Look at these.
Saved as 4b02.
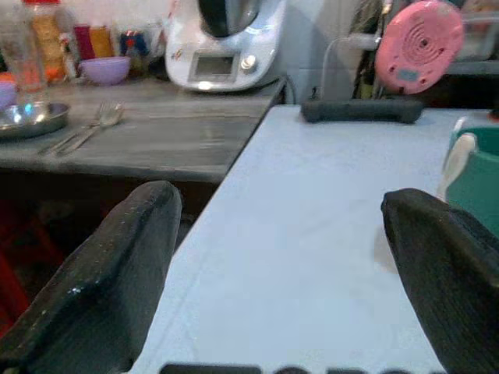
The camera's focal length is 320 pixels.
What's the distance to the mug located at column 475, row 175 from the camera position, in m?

Somewhere near 0.194 m.

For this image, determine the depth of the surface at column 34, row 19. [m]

The surface at column 34, row 19 sits about 0.992 m away.

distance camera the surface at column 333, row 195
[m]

Roughly 0.336 m from the viewpoint.

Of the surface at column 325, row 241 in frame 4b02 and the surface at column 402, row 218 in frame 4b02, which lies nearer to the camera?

The surface at column 402, row 218 in frame 4b02 is nearer.

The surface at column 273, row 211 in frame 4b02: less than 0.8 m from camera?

Yes

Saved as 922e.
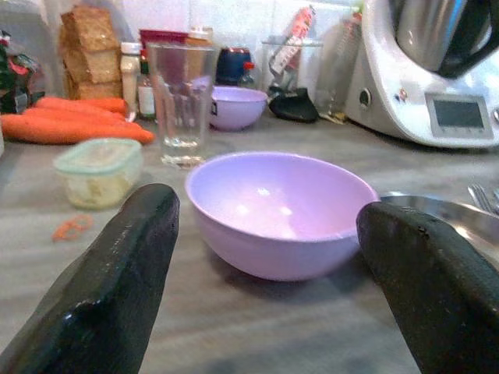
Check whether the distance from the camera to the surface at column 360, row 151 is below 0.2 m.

No

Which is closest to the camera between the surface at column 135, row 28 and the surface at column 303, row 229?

The surface at column 303, row 229 is nearer.

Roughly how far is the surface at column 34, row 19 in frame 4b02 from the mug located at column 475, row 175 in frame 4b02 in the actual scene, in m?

About 1.247 m.

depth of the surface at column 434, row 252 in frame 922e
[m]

Close to 0.068 m.

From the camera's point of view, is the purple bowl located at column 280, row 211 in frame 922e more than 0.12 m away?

Yes

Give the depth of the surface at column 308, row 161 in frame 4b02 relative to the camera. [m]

Somewhere near 0.416 m.

